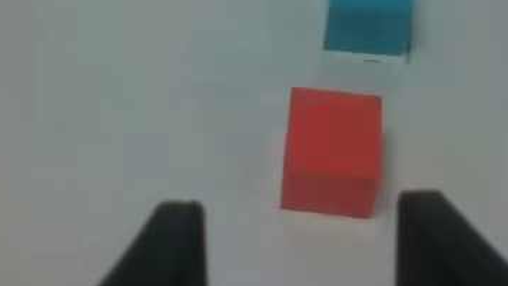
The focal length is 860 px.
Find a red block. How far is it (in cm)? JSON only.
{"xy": [332, 165], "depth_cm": 34.2}
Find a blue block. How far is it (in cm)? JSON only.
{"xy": [369, 15], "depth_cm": 40.1}
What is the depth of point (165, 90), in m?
0.406
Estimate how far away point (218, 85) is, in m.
0.409
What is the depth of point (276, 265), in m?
0.353
